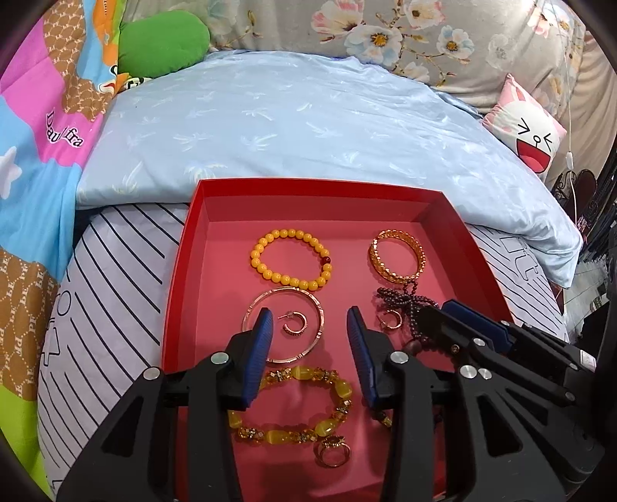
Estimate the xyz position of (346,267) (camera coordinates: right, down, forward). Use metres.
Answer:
(0.032, 0.014, 0.201)

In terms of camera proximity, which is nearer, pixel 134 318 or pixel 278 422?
pixel 278 422

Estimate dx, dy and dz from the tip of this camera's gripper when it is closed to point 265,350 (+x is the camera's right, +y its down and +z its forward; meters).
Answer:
(-0.019, 0.010, -0.031)

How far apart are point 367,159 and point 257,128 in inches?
5.52

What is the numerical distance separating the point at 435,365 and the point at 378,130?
1.054 ft

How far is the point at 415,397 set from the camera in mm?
55

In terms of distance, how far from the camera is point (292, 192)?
198mm

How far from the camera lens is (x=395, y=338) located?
167mm

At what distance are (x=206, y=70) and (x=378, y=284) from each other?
685 mm

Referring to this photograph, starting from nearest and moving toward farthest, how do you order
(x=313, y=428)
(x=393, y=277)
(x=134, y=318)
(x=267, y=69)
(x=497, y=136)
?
(x=313, y=428) < (x=134, y=318) < (x=393, y=277) < (x=267, y=69) < (x=497, y=136)

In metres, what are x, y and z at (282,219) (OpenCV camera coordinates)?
(-0.025, -0.029, 0.218)

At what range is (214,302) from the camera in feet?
0.537

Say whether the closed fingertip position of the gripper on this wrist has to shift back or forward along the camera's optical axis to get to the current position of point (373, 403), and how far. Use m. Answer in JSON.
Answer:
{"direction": "back", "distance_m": 0.068}

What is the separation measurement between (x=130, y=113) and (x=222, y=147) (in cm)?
25.4

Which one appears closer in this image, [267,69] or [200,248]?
[200,248]

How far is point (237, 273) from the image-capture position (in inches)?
7.14

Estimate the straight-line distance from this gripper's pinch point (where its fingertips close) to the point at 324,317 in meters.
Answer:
0.043

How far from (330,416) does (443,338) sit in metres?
0.086

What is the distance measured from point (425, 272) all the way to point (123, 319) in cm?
27.2

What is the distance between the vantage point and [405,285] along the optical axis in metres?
0.192

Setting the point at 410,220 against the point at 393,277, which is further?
the point at 410,220

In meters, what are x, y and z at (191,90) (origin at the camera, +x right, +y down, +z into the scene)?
(-0.230, -0.315, 0.346)

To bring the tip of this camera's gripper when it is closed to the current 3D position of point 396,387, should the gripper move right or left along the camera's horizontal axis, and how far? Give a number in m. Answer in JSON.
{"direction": "right", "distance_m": 0.029}

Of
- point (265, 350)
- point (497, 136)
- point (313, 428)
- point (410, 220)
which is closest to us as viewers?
point (265, 350)

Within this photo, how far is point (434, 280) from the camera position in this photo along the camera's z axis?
206mm

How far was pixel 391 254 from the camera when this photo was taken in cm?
21.7

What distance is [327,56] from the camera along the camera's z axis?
26.64 inches
